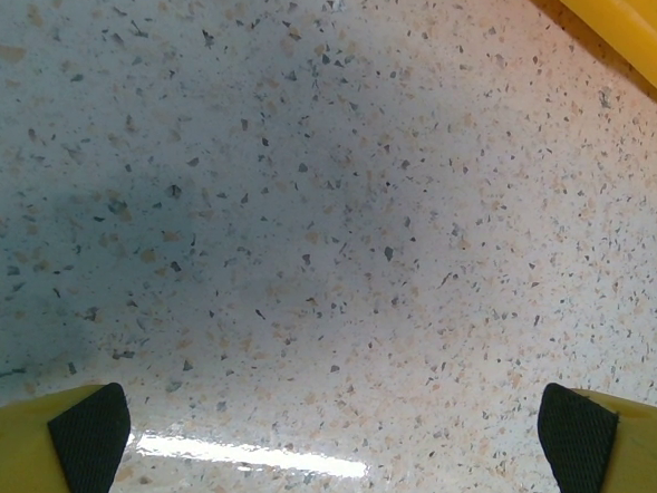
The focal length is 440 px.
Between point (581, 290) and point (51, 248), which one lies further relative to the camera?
point (581, 290)

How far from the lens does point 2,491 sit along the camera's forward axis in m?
0.060

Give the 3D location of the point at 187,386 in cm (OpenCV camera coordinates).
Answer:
(-3.8, 3.8, 11.7)

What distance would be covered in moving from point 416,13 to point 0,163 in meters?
0.122

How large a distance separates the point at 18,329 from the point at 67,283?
15mm

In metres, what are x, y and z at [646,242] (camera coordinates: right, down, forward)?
(0.141, -0.002, 0.191)

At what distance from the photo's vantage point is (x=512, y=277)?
0.161m

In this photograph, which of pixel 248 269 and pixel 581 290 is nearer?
pixel 248 269

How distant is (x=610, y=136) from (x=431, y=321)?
0.364ft

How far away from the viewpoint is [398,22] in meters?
0.134

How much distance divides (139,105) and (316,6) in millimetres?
57

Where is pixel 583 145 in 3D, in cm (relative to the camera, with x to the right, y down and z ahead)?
(10.1, -4.0, 17.1)

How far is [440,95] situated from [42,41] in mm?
111

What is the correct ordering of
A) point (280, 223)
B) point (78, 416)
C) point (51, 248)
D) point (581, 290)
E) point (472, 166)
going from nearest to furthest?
1. point (78, 416)
2. point (51, 248)
3. point (280, 223)
4. point (472, 166)
5. point (581, 290)

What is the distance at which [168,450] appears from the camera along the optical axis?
116mm

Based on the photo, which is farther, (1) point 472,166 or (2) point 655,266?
(2) point 655,266

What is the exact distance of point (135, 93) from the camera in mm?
107

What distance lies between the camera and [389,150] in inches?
5.37

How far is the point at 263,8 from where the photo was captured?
4.63 inches

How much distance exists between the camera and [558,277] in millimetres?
171

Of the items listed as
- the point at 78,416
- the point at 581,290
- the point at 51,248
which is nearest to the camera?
the point at 78,416

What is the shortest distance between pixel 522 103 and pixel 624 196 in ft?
0.225

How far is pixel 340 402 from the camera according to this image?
0.136 m
